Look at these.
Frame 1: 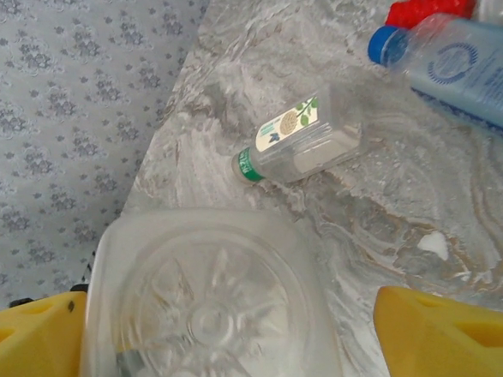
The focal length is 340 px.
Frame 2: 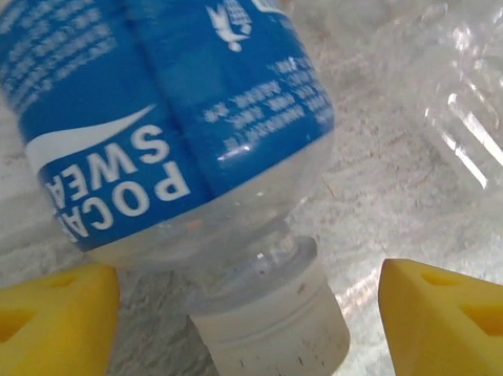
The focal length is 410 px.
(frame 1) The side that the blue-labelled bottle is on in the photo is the right.
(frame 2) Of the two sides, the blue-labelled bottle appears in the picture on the left.
